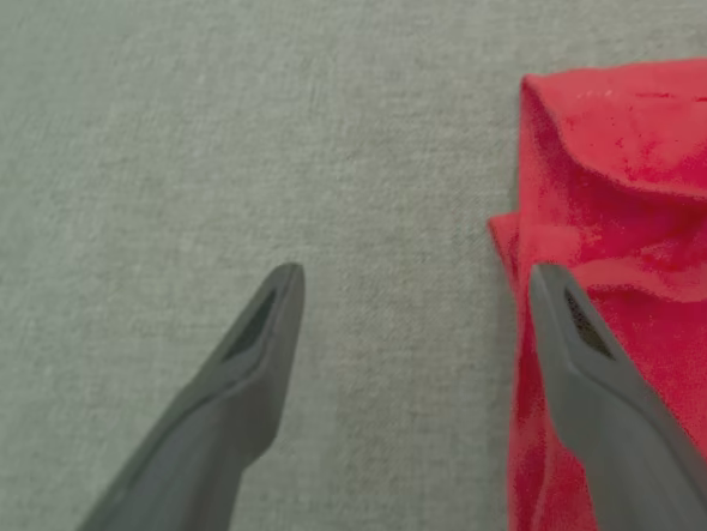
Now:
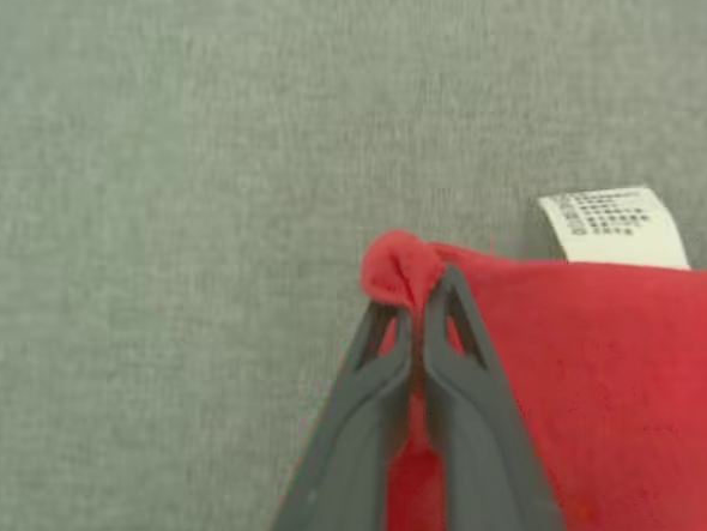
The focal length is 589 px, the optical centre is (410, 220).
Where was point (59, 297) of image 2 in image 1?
out of view
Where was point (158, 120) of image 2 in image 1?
out of view
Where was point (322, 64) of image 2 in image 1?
out of view
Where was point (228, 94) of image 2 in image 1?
out of view
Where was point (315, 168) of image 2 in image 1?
out of view
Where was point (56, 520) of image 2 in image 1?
[352, 108]
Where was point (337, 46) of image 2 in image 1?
out of view
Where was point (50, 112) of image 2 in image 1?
out of view
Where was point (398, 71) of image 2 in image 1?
out of view
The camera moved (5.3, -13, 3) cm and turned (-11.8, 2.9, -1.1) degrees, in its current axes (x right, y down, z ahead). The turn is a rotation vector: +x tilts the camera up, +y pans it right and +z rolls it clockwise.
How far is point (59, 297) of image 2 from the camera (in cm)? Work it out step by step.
Match in image 1: out of view, so can't triangulate
Estimated depth: about 14.0 cm
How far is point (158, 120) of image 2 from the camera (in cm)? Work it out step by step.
Match in image 1: out of view, so can't triangulate
Estimated depth: about 15.5 cm
